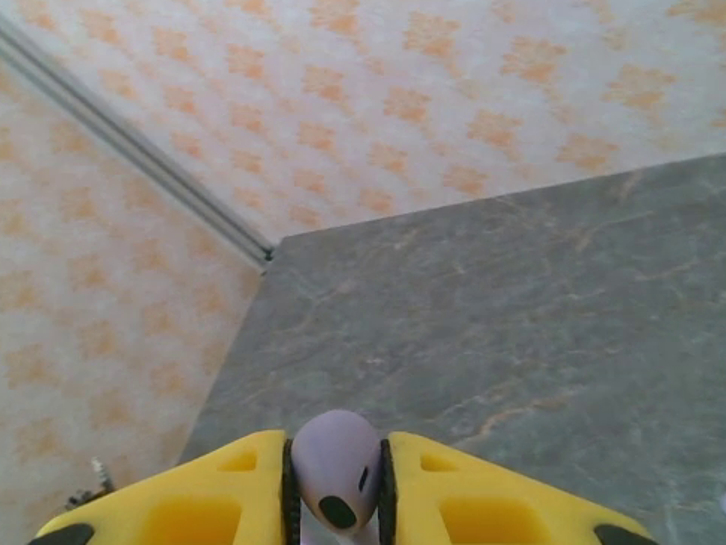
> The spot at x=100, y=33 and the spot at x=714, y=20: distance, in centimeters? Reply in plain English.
As the crow flies, the spot at x=100, y=33 to the spot at x=714, y=20 is 63.6 centimeters.
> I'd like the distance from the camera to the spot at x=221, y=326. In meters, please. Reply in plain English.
The spot at x=221, y=326 is at a depth of 0.950 meters.
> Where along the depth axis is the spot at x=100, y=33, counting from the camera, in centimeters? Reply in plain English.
Along the camera's viewing axis, the spot at x=100, y=33 is 67.5 centimeters out.
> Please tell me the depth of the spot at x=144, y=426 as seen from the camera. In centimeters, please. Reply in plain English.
Relative to the camera, the spot at x=144, y=426 sits at a depth of 83.7 centimeters.
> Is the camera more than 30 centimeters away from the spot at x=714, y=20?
yes
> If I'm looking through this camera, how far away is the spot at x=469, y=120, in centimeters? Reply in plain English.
Looking through the camera, the spot at x=469, y=120 is about 60.5 centimeters away.
